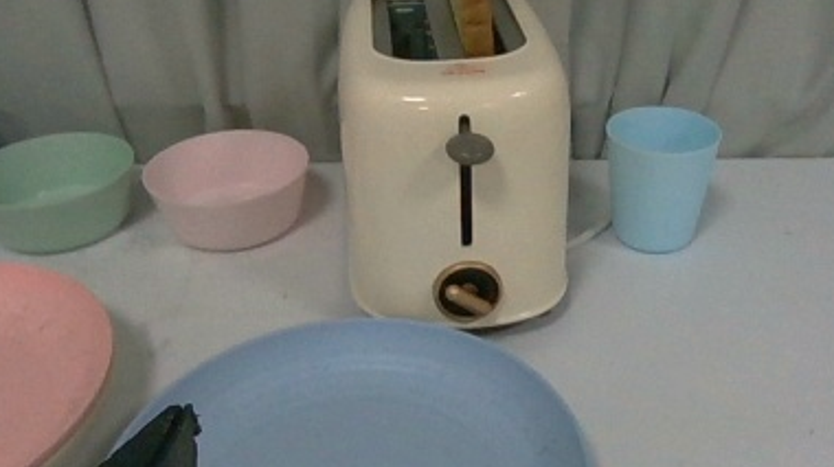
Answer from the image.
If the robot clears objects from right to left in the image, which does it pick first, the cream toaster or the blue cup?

the blue cup

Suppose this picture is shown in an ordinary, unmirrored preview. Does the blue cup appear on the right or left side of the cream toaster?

right

